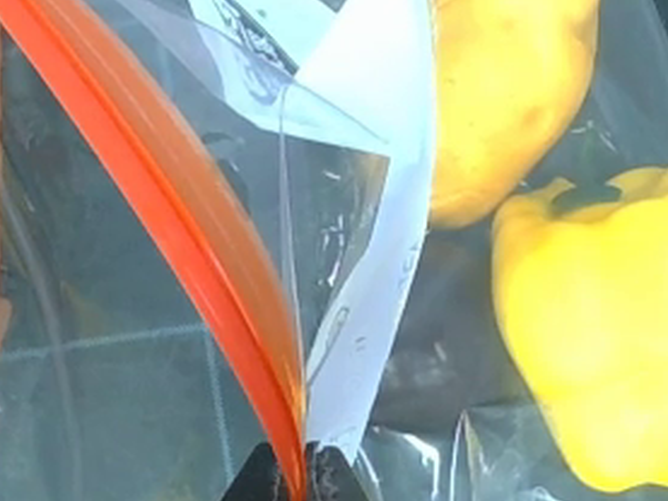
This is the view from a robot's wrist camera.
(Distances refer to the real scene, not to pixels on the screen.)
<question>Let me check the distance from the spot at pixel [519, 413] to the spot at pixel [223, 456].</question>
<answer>roughly 106 millimetres</answer>
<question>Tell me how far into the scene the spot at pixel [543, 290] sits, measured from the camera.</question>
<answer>roughly 274 millimetres</answer>
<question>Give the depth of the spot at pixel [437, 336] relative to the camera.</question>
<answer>roughly 310 millimetres</answer>
